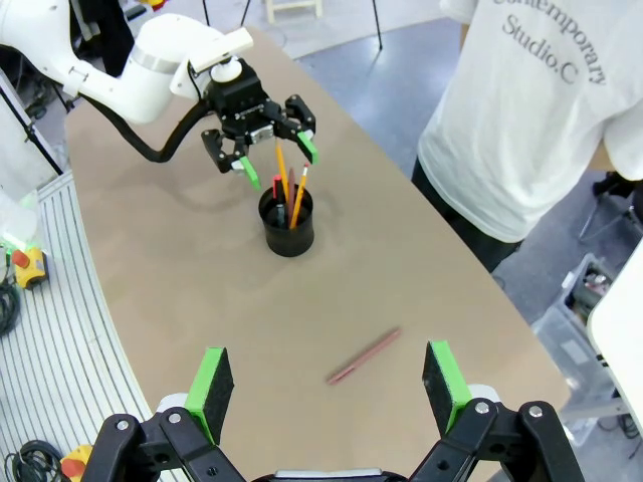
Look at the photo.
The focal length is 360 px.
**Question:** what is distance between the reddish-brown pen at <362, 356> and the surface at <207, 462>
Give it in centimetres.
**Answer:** Around 47.6 centimetres

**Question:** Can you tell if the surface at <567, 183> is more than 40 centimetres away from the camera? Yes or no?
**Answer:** Yes

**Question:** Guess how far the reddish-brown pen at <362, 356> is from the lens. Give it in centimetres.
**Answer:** Around 53.4 centimetres

